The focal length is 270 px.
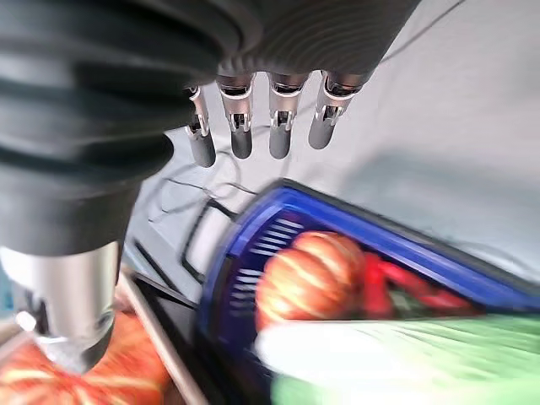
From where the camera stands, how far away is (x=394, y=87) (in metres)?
0.690

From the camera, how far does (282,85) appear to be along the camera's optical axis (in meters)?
0.138

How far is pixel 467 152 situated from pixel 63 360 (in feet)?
2.449

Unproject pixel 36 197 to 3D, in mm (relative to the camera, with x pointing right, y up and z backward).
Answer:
(-40, 3, -49)

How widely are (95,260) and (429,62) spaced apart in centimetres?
83.4

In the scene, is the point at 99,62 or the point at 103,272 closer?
the point at 99,62

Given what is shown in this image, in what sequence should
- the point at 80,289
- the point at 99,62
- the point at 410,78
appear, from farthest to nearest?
the point at 410,78 > the point at 80,289 > the point at 99,62

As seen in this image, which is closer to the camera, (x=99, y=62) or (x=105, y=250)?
(x=99, y=62)

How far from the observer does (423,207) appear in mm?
618

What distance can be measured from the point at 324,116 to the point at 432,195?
1.921ft

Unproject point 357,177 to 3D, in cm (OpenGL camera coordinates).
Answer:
(26.8, 9.8, -71.3)

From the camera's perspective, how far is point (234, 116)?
0.518 ft

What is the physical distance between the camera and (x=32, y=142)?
1.71 inches

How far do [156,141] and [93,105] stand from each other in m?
0.017

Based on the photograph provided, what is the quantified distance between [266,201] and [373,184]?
34.0 cm

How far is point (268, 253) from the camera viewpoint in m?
0.565

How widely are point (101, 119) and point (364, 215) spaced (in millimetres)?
433

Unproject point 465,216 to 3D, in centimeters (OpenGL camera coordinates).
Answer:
(44.5, -0.4, -57.3)

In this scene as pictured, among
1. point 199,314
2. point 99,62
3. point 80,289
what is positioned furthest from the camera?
point 199,314

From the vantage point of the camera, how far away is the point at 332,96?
0.441 ft

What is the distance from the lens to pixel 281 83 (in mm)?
136

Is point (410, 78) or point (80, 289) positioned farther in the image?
point (410, 78)

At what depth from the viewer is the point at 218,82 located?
0.435 ft
